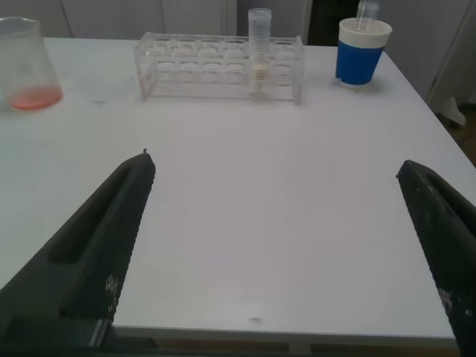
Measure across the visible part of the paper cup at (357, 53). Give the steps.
Physical span ≈ 6.2 cm
Edge pixels: (338, 52), (380, 55)
Apparent span = sqrt((380 - 338)^2 + (55 - 52)^2) = 42 px
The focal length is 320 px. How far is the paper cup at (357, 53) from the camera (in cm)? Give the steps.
Depth = focal length * physical span / apparent span = 320 * 6.2 / 42 = 47.2 cm
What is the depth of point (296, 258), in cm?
28.2
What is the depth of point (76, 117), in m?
0.442
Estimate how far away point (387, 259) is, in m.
0.283
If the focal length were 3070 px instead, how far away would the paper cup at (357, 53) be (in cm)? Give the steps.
Depth = focal length * physical span / apparent span = 3070 * 6.2 / 42 = 453.2 cm
